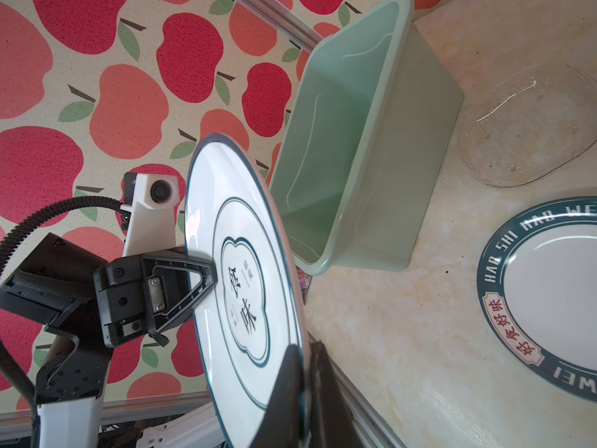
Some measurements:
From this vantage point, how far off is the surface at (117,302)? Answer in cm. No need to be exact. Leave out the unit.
22
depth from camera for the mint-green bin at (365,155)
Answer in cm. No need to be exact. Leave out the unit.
29
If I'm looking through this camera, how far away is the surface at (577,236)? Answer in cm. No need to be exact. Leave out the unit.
26
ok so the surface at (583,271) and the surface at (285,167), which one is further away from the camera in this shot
surface at (285,167)
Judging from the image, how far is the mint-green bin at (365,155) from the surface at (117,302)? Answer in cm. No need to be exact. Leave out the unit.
28
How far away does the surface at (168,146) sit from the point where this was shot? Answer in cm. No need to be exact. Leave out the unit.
60
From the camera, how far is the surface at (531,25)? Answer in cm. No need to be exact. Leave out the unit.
33
